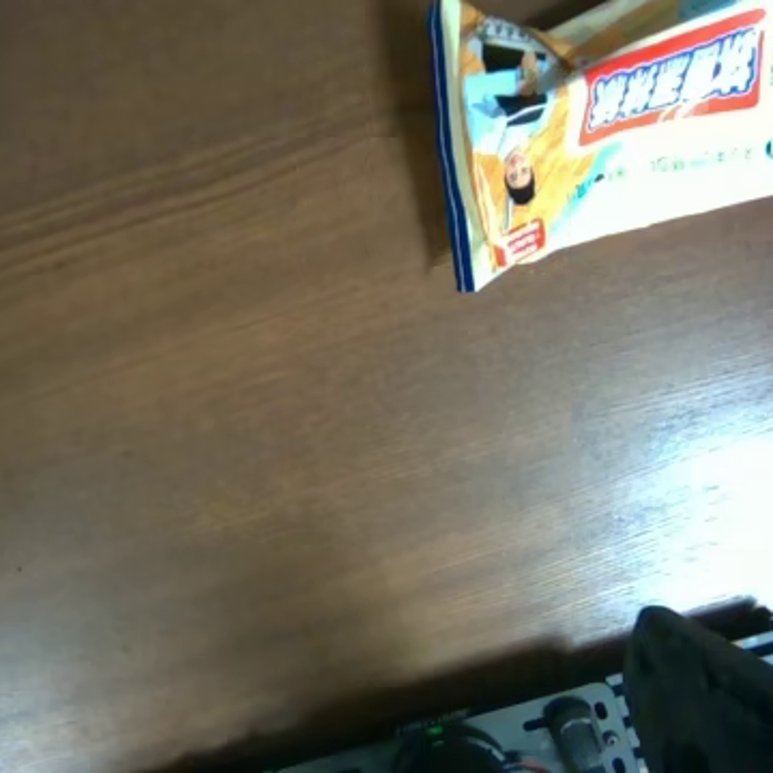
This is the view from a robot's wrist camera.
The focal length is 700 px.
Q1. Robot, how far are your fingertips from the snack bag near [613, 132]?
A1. roughly 31.7 cm

